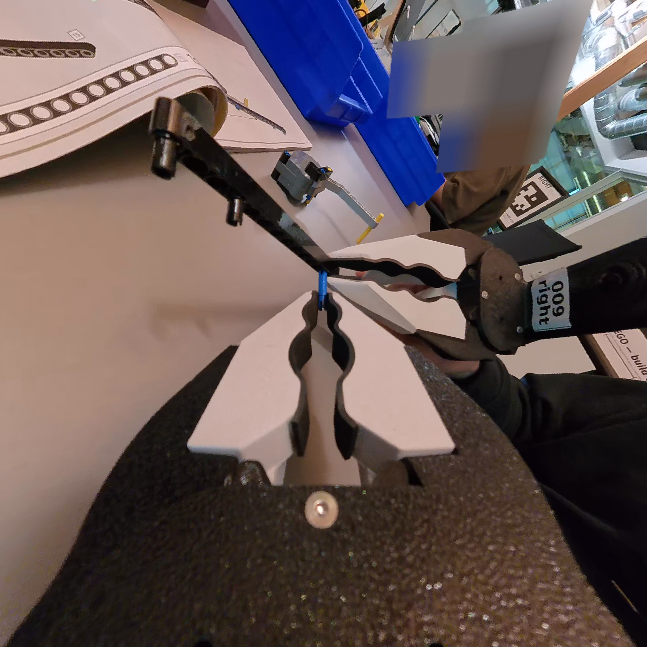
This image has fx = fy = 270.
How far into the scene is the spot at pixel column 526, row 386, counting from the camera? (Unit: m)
0.347 metres
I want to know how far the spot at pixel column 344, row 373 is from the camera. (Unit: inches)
3.7 inches
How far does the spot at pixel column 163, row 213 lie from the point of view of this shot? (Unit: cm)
14.8 centimetres
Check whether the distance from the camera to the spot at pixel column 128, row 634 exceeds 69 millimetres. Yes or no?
no
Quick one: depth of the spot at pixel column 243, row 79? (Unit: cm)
28.1 centimetres
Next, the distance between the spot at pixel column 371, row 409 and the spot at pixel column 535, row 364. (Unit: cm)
191.8 centimetres
